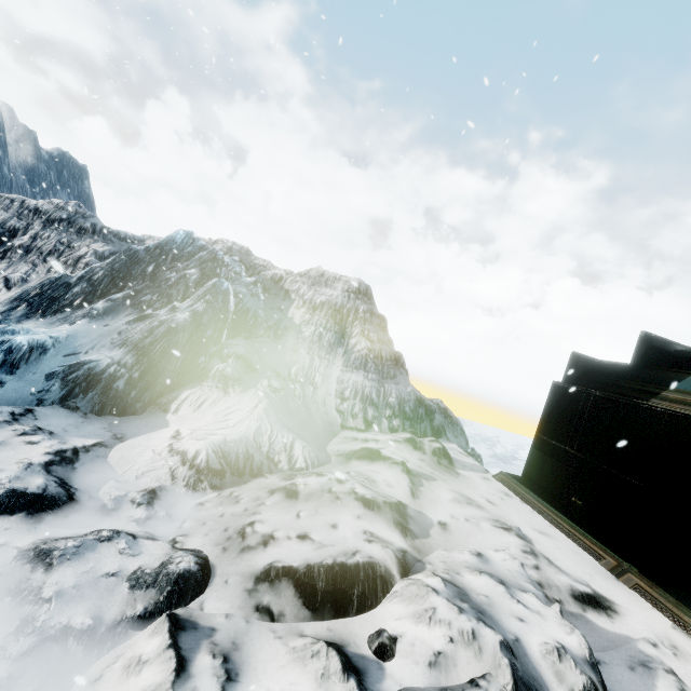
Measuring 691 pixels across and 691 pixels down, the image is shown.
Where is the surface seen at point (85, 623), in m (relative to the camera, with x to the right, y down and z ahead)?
(-2.49, 2.67, 3.32)

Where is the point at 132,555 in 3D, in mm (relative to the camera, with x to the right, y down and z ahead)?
(-2519, 2481, 4082)

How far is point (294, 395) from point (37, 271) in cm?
1084

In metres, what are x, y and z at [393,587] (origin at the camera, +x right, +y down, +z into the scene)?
(0.55, 2.78, 3.96)

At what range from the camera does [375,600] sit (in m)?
3.81

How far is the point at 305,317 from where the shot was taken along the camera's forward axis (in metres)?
12.7

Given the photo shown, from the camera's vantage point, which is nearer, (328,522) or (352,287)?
(328,522)

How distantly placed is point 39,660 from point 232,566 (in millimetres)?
1759

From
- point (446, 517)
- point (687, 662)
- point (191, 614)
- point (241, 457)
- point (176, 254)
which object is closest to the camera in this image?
point (191, 614)

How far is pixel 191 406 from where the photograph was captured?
27.5 feet

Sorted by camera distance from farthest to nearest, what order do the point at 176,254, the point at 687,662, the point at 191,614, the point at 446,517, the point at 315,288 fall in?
1. the point at 315,288
2. the point at 176,254
3. the point at 446,517
4. the point at 687,662
5. the point at 191,614

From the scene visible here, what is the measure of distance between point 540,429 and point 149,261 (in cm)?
1305

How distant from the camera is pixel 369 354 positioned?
11.8m

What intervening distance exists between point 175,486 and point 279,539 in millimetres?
2475

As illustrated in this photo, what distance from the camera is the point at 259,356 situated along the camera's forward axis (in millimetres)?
10805

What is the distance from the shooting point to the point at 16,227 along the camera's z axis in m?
13.1

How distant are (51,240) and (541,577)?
18.0 metres

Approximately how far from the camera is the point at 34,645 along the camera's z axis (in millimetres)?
3062

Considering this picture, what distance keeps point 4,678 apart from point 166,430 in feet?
15.4

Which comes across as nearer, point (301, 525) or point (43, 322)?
point (301, 525)

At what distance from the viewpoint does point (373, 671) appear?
2998 millimetres

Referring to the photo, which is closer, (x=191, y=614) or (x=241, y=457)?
(x=191, y=614)

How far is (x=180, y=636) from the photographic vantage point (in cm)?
316
